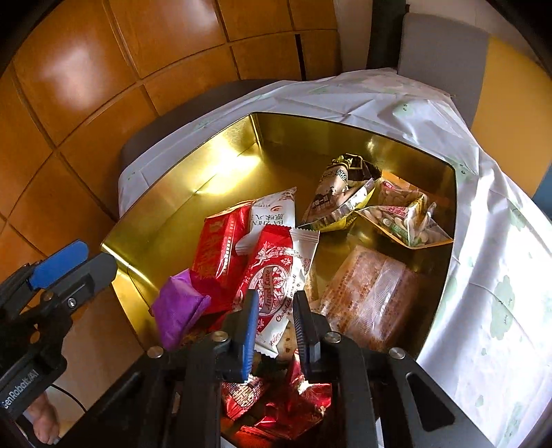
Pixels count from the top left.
Question: In terms of depth, which comes first from the camera: the spot at (252,107) or the spot at (366,155)?
Answer: It's the spot at (366,155).

Question: In terms of depth, which comes first from the camera: the spot at (237,69) or the spot at (217,333)?
Answer: It's the spot at (217,333).

Question: In terms of depth, which comes first from the camera: the spot at (269,333) or the spot at (154,369)?
Answer: It's the spot at (154,369).

Question: Measure how far the spot at (366,155) and the spot at (154,369) are from each other.
Answer: That's roughly 25.8 cm.

Question: Estimate the true distance between the spot at (217,333) and the spot at (251,164).
Answer: I get 23.7 cm.

